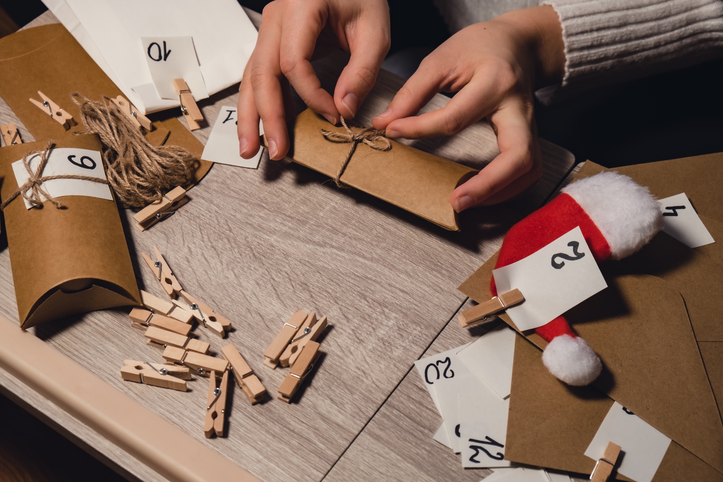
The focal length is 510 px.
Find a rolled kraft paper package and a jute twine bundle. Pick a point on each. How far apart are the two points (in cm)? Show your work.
Rolled kraft paper package: at (381, 169), depth ≈ 27.4 cm
Jute twine bundle: at (134, 155), depth ≈ 28.9 cm
Difference in the image plane ≈ 13.9 cm
Depth difference = 28.9 - 27.4 = 1.5 cm
Straight-line distance = √(difference in the image plane² + depth difference²) = √(13.9² + 1.5²) = 14.0 cm
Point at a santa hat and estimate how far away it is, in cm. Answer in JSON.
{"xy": [605, 237], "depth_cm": 23.4}
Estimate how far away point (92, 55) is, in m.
0.321
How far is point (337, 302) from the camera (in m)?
0.268
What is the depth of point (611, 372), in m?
0.239
